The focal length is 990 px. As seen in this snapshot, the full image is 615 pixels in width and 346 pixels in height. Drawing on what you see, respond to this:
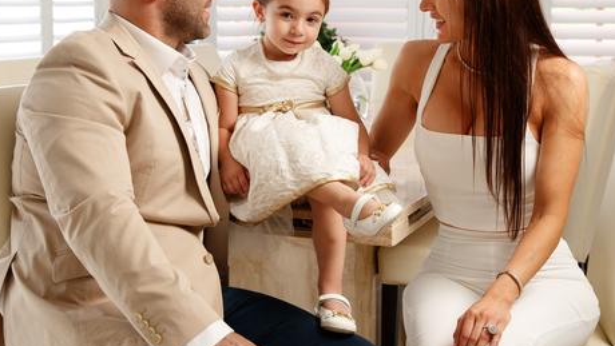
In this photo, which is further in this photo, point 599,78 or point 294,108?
point 599,78

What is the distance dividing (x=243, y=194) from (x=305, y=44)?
49 cm

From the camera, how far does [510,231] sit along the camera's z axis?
2037 mm

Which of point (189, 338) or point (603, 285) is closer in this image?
point (189, 338)

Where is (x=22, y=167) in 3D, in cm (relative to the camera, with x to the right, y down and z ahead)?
(-50, -1, 174)

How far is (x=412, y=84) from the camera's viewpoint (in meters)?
2.27

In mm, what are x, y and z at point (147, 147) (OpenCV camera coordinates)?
(-284, -45, 1759)

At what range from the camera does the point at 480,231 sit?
205cm

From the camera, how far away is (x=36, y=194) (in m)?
1.72

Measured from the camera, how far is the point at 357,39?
16.7 feet

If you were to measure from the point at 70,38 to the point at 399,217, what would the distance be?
79 centimetres

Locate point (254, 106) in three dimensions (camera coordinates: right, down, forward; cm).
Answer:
(-13, -16, 237)

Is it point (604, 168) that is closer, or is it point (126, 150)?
point (126, 150)

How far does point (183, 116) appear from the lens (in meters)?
1.89

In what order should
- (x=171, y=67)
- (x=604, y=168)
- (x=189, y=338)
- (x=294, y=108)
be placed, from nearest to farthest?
1. (x=189, y=338)
2. (x=171, y=67)
3. (x=294, y=108)
4. (x=604, y=168)

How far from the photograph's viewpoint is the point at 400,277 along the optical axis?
2707mm

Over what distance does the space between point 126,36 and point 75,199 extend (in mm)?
392

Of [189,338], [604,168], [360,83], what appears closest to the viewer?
[189,338]

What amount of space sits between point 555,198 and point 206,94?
0.74 metres

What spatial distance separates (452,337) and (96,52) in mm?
822

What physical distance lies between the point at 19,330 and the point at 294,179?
66 cm

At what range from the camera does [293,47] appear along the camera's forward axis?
7.90 feet

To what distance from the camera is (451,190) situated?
2.08m
